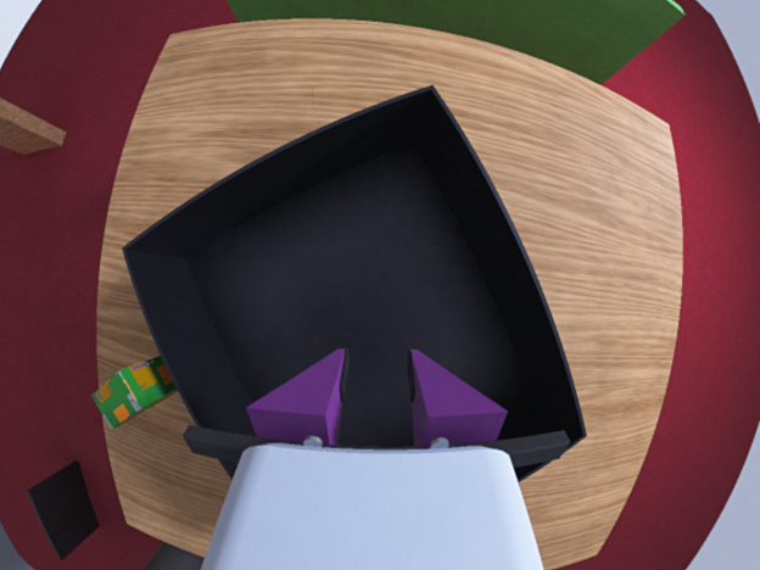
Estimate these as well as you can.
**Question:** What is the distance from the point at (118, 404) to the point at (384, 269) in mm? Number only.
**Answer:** 232

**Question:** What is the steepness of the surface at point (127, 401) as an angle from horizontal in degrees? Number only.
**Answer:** 1

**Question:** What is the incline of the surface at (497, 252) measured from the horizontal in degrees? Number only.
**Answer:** 90

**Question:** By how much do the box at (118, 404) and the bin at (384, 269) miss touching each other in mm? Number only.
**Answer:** 22

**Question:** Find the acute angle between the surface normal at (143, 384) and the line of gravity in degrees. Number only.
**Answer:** 90

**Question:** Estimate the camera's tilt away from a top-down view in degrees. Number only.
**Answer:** 3

